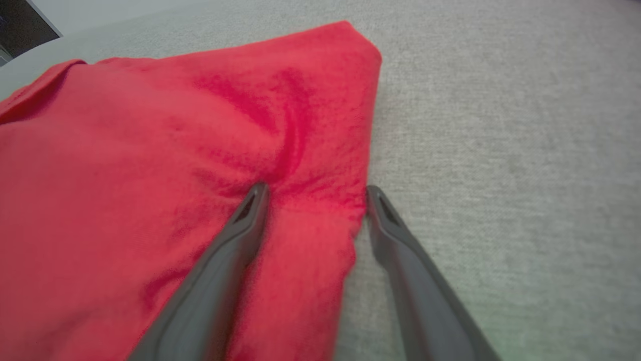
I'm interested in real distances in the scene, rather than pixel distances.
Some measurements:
Q: Measure point column 318, row 218 to point column 559, row 223, straight line. Tell me briefly.
A: 8.3 cm
Q: Tell me the distance between point column 553, row 58 and point column 215, row 217. Tell me briefly.
A: 18.3 cm or so.
Q: So how far away from us is point column 553, row 58 in this picture? Tell me briefly.
A: 12.3 cm or so.
Q: quick check: point column 533, row 322 or point column 572, row 58 closer to cam? Tell me briefly.
A: Point column 533, row 322 is nearer the lens.
Q: Guess how far point column 205, row 165 is from the lens. Tell me briefly.
A: Depth: 9.9 cm.
Q: If you stretched a string from point column 205, row 165 straight to point column 572, row 58, how long would it be? Tell me briefly.
A: roughly 18.8 cm
Q: Estimate depth: point column 215, row 217. Tell me briefly.
A: Close to 9.4 cm.
